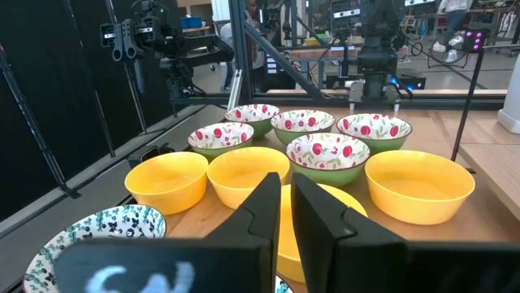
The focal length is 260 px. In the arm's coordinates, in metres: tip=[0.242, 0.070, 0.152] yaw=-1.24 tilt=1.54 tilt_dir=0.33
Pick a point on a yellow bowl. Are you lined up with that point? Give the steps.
Yellow bowl: pixel (421, 185)
Spot straight below the gripper: below the picture
Gap right in the picture ≈ 0.211 m
Gap up in the picture ≈ 0.223 m
Picture right, in the arm's axes = (cos(yaw), sin(yaw)) = (cos(-1.24), sin(-1.24)) = (0.325, -0.946)
Picture up, in the arm's axes = (-sin(yaw), cos(yaw)) = (0.946, 0.325)
Move = gap right * picture right + gap up * picture up = 0.211 * (0.325, -0.946) + 0.223 * (0.946, 0.325) = (0.280, -0.127) m
New position = tip + move = (0.242, 0.070) + (0.280, -0.127) = (0.522, -0.057) m
Length of the move = sqrt(0.280^2 + (-0.127)^2) = 0.307 m
Lined up (within 0.02 m)? 0.307 >= 0.02, so no
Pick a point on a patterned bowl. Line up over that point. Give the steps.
Patterned bowl: pixel (329, 155)
Spot straight below the gripper: below the picture
Gap right in the picture ≈ 0.098 m
Gap up in the picture ≈ 0.297 m
Picture right, in the arm's axes = (cos(yaw), sin(yaw)) = (cos(-1.24), sin(-1.24)) = (0.325, -0.946)
Picture up, in the arm's axes = (-sin(yaw), cos(yaw)) = (0.946, 0.325)
Move = gap right * picture right + gap up * picture up = 0.098 * (0.325, -0.946) + 0.297 * (0.946, 0.325) = (0.313, 0.004) m
New position = tip + move = (0.242, 0.070) + (0.313, 0.004) = (0.555, 0.074) m
Length of the move = sqrt(0.313^2 + 0.004^2) = 0.313 m
Lined up before moving (within 0.02 m)? 0.313 >= 0.02, so no
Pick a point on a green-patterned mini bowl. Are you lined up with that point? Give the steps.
Green-patterned mini bowl: pixel (383, 130)
Spot straight below the gripper: below the picture
Gap right in the picture ≈ 0.216 m
Gap up in the picture ≈ 0.365 m
Picture right, in the arm's axes = (cos(yaw), sin(yaw)) = (cos(-1.24), sin(-1.24)) = (0.325, -0.946)
Picture up, in the arm's axes = (-sin(yaw), cos(yaw)) = (0.946, 0.325)
Move = gap right * picture right + gap up * picture up = 0.216 * (0.325, -0.946) + 0.365 * (0.946, 0.325) = (0.415, -0.086) m
New position = tip + move = (0.242, 0.070) + (0.415, -0.086) = (0.657, -0.016) m
Length of the move = sqrt(0.415^2 + (-0.086)^2) = 0.424 m
Lined up (within 0.02 m)? 0.424 >= 0.02, so no
